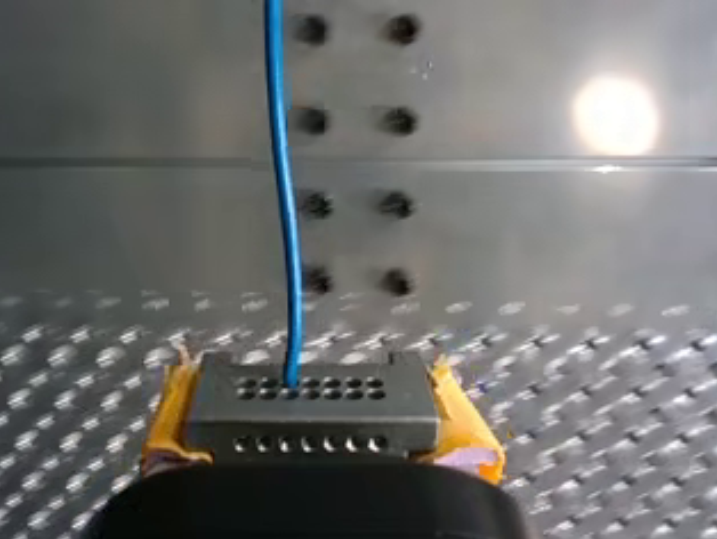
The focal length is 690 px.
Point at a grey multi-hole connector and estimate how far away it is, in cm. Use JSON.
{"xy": [359, 412], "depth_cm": 11.3}
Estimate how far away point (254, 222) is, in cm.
26.1
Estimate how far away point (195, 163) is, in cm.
25.5
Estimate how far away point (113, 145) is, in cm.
25.5
